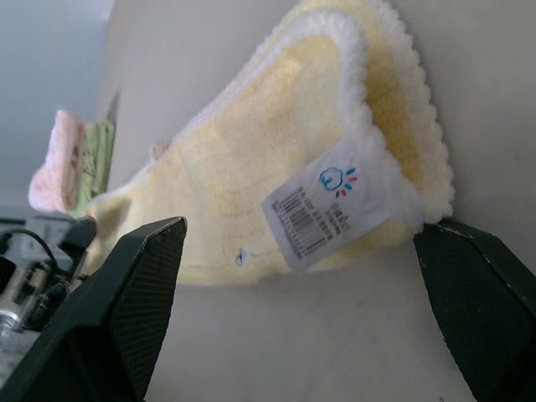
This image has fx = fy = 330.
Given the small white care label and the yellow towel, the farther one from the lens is the yellow towel.
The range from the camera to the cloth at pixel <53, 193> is 49.9 centimetres.
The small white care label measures 2.5 centimetres across.
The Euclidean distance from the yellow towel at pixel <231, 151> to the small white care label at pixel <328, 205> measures 6.7 centimetres.
